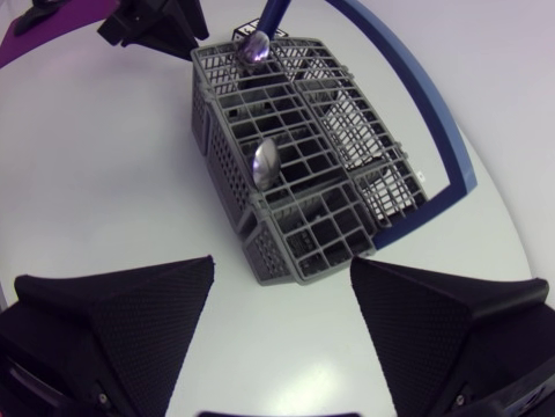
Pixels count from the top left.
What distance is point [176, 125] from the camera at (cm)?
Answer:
29.9 cm.
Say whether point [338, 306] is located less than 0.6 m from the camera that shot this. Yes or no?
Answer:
Yes.
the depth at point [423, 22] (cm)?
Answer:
43.7 cm.
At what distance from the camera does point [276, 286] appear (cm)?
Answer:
27.2 cm.
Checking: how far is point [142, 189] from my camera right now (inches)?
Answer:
10.4 in.
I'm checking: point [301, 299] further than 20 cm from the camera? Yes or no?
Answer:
Yes.
